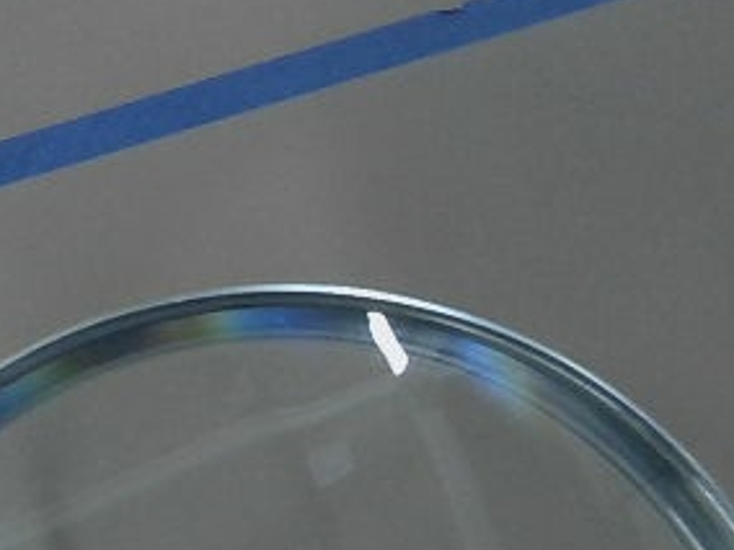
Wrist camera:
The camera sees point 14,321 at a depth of 26 cm.
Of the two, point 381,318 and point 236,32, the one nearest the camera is point 381,318.
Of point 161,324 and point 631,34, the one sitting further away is point 631,34.
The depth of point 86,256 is 26 cm.
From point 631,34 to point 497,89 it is 3 cm.
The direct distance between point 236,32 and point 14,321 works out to 8 cm.
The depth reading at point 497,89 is 28 cm.
